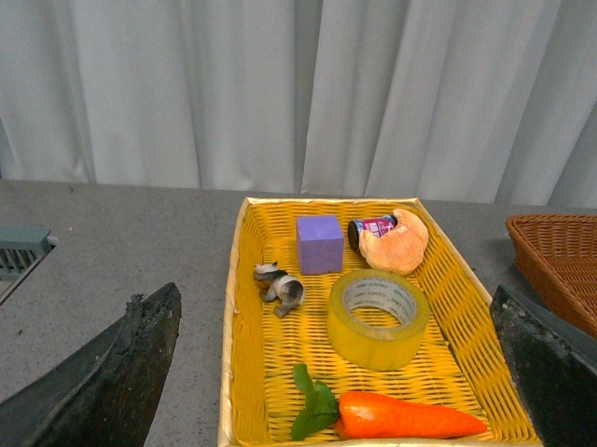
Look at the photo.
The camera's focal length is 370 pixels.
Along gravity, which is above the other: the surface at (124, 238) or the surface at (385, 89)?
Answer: the surface at (385, 89)
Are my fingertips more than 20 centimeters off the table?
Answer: yes
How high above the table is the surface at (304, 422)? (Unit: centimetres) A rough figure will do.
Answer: 3 centimeters
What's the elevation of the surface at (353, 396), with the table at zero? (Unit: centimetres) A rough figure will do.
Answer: 4 centimeters
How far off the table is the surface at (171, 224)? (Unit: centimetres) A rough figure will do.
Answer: 0 centimeters
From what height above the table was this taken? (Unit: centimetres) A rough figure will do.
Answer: 34 centimeters
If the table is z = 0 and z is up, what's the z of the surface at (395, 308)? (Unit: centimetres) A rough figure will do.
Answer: 2 centimeters
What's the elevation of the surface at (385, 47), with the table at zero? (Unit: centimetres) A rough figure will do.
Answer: 27 centimeters
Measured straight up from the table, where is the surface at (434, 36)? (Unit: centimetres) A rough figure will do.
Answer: 29 centimeters
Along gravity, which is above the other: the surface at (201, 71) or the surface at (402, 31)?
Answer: the surface at (402, 31)
